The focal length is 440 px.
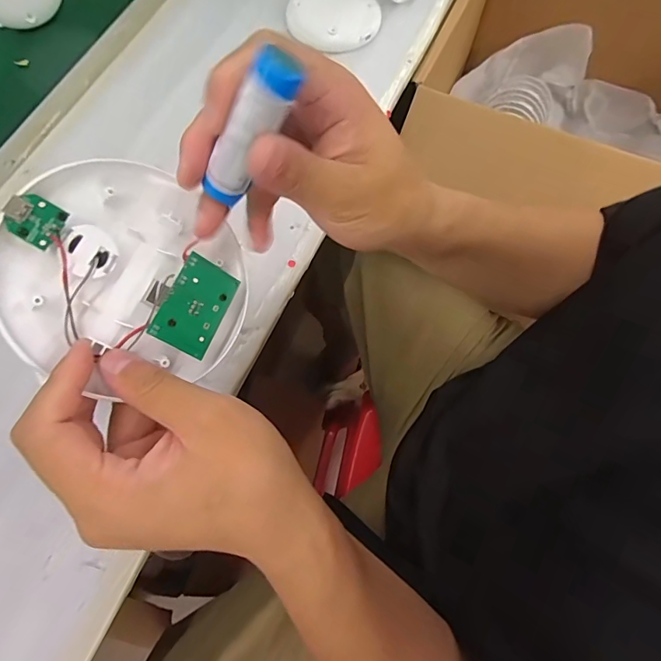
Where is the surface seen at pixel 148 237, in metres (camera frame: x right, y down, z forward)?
(-0.090, -0.046, 0.219)

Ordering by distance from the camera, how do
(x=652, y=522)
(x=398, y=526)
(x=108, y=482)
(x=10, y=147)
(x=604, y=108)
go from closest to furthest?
(x=108, y=482) < (x=652, y=522) < (x=398, y=526) < (x=10, y=147) < (x=604, y=108)

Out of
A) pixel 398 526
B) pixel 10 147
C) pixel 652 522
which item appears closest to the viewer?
pixel 652 522

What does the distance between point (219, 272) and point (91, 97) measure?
15.26 inches

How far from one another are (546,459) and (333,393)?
0.658 meters

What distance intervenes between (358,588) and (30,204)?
23.2 cm

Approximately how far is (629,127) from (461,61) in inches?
13.29

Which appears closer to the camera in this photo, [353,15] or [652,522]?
[652,522]

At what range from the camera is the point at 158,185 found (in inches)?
8.58

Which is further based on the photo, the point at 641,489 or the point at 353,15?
the point at 353,15

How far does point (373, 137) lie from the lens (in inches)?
8.12

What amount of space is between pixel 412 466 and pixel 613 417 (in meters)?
0.207

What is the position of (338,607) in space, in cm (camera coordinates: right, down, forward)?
(0.4, 13.7, 21.8)

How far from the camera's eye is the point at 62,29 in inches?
22.11

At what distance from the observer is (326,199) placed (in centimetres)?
20.2

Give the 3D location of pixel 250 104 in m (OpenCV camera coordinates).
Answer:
(-0.030, -0.085, 0.167)

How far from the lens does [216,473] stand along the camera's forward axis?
0.180m

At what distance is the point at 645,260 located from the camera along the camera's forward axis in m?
0.268

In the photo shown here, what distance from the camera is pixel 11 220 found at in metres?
0.177

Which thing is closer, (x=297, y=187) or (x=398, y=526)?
(x=297, y=187)

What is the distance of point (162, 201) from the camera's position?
0.724 feet

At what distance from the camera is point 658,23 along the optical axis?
689mm

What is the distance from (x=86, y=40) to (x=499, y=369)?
2.170 ft
